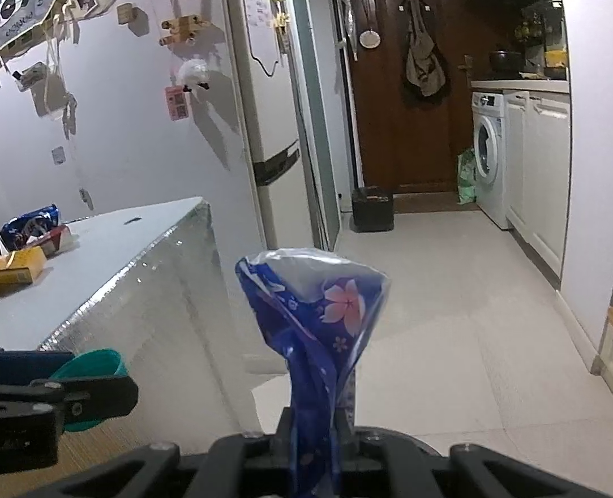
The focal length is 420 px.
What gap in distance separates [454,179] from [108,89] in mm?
2638

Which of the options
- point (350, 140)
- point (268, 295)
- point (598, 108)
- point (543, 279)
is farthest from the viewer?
point (350, 140)

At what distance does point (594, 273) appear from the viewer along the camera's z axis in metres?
1.170

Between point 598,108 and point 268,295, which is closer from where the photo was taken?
point 268,295

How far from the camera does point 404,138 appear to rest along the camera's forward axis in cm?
307.4

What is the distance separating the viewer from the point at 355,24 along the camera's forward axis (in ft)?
8.839

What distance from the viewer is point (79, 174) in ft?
4.138

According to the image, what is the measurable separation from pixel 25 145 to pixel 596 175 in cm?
193.6

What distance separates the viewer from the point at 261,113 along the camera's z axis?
46.91 inches

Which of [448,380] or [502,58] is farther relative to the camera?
[502,58]

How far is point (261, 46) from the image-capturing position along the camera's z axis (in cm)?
120.7

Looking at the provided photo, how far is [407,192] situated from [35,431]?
10.749 feet

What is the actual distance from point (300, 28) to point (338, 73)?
0.988 meters

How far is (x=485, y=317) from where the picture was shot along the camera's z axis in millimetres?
1559

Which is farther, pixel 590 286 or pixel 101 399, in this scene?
pixel 590 286

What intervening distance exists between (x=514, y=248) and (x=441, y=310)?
31.43 inches

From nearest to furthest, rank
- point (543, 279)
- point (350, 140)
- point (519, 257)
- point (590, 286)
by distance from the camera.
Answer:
point (590, 286)
point (543, 279)
point (519, 257)
point (350, 140)

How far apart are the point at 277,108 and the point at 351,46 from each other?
5.735 ft

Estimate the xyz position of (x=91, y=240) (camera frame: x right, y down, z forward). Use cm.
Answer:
(-30.7, -2.2, 55.2)

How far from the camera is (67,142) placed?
122.4 cm

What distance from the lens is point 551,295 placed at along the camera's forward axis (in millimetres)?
1631

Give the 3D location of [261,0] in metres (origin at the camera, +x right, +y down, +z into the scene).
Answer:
(-0.150, -0.820, 1.206)

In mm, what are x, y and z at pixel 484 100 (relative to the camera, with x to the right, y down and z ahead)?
(1101, -974, 2388)
